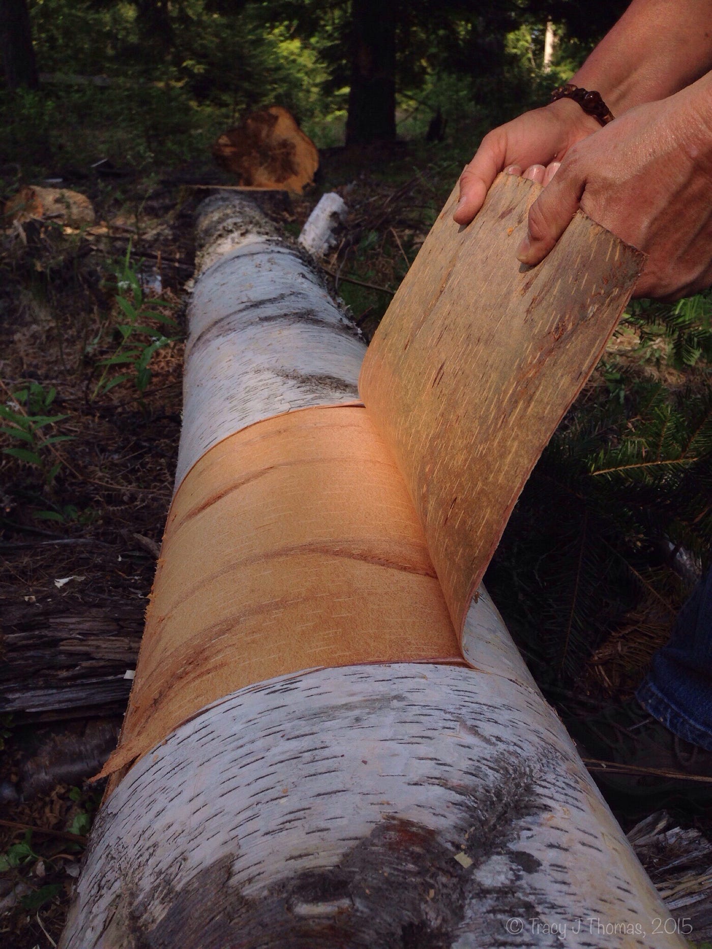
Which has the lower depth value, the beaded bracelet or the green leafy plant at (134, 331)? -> beaded bracelet
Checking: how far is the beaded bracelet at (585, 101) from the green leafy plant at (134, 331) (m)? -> 1.02
